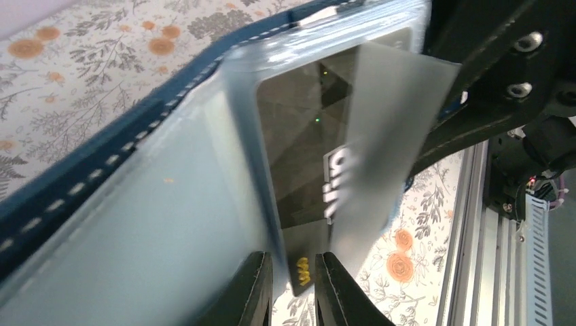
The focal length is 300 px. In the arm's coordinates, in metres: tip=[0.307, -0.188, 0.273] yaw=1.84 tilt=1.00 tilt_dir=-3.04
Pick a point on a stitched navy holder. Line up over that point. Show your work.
Stitched navy holder: at (37, 223)
Going straight down, the gripper lands at: (290, 272)
Offset right in the image ≈ -0.055 m
Offset up in the image ≈ -0.004 m
Image right, in the arm's axes = (cos(yaw), sin(yaw)) = (cos(1.84), sin(1.84)) = (-0.266, 0.964)
Image up, in the arm's axes = (-sin(yaw), cos(yaw)) = (-0.964, -0.266)
Move = offset right × image right + offset up × image up = -0.055 × (-0.266, 0.964) + (-0.004) × (-0.964, -0.266) = (0.018, -0.052) m
Target = tip + move = (0.307, -0.188) + (0.018, -0.052) = (0.325, -0.240) m
Distance to move = √(0.018² + (-0.052)²) = 0.055 m
Lined up to begin with (within 0.02 m)? 0.055 ≥ 0.02, so no
